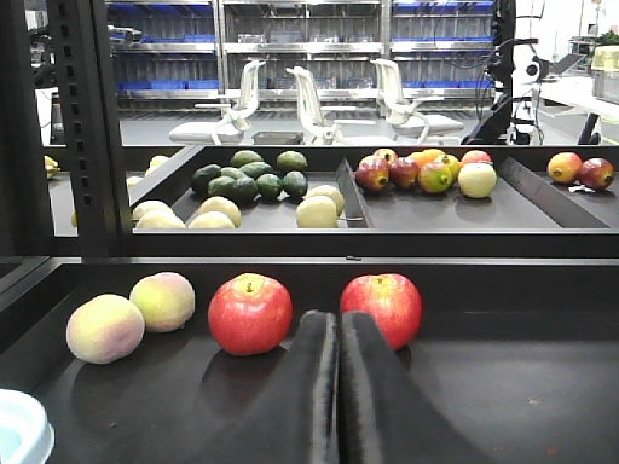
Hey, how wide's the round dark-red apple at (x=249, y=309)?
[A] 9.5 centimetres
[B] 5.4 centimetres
A

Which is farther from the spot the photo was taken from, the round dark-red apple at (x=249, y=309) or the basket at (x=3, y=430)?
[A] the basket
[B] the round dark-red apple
B

